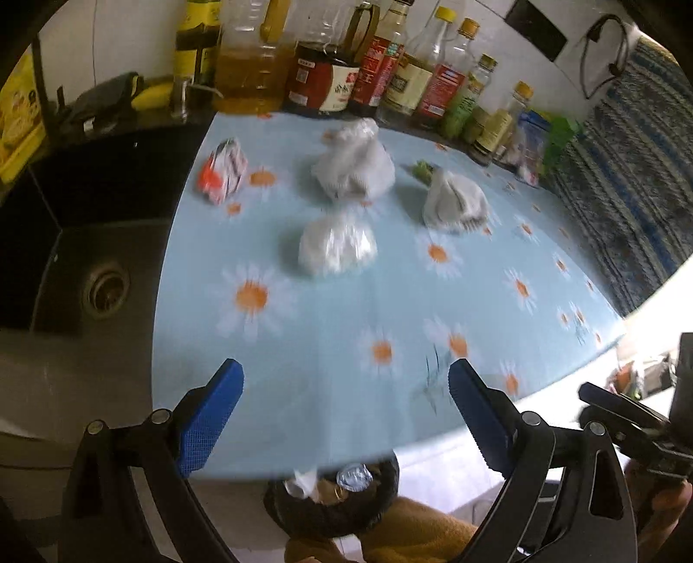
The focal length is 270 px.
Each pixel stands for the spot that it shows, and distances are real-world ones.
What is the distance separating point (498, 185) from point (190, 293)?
1.680 feet

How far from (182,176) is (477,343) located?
18.07 inches

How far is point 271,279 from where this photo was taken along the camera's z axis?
0.198 metres

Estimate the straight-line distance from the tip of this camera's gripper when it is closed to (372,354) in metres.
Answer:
0.066

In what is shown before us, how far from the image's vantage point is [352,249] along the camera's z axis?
0.184 m

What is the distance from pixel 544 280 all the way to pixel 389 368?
0.298m

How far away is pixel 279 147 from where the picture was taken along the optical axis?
0.282m

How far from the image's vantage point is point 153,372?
0.136m

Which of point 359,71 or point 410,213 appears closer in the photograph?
point 410,213

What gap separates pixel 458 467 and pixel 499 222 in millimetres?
1168

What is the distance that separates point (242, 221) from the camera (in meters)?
0.216

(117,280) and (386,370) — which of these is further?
(117,280)

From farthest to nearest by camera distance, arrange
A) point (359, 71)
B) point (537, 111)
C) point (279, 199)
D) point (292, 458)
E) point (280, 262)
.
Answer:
point (537, 111) → point (359, 71) → point (279, 199) → point (280, 262) → point (292, 458)

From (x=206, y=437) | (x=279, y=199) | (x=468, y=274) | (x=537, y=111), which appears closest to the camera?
(x=206, y=437)

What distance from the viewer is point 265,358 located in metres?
0.168

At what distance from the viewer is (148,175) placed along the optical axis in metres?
0.309

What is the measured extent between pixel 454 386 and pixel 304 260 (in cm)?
13.1

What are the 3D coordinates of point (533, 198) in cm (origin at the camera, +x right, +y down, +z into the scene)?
(41.3, -20.2, 46.6)

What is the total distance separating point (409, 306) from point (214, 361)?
15.8cm

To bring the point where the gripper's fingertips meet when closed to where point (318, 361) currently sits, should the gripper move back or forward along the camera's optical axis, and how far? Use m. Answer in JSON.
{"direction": "forward", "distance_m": 0.048}

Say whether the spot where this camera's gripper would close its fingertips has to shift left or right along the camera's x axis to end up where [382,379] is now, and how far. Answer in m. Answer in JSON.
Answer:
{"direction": "right", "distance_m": 0.025}

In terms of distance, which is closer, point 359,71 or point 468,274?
point 468,274

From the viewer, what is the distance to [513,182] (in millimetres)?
462

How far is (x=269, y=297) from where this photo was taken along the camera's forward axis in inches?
7.52

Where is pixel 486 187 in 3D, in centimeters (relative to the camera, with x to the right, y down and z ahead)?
(23.9, -17.7, 39.4)

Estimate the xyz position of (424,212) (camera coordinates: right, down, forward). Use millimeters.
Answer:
(83, -84, 274)

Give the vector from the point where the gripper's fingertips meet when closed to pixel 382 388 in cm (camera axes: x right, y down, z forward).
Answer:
(2.5, 3.6, 5.1)
